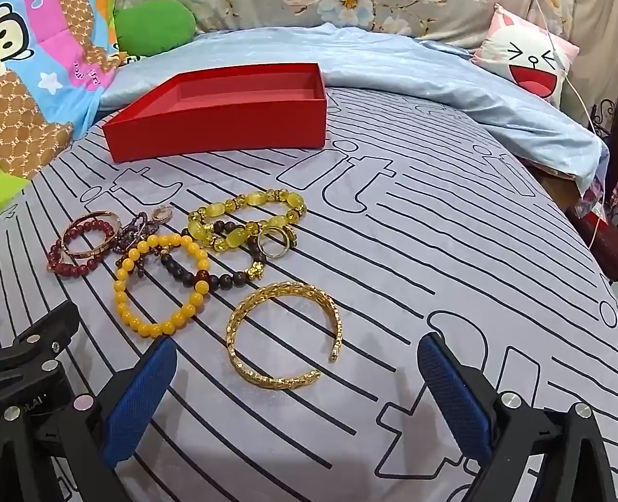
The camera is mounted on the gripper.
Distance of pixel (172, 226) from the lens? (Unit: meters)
0.204m
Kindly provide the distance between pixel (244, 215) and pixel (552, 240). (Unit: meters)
0.261m
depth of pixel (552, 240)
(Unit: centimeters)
19.8cm
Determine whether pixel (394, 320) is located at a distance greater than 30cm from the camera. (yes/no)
no
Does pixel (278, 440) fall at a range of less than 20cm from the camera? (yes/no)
yes
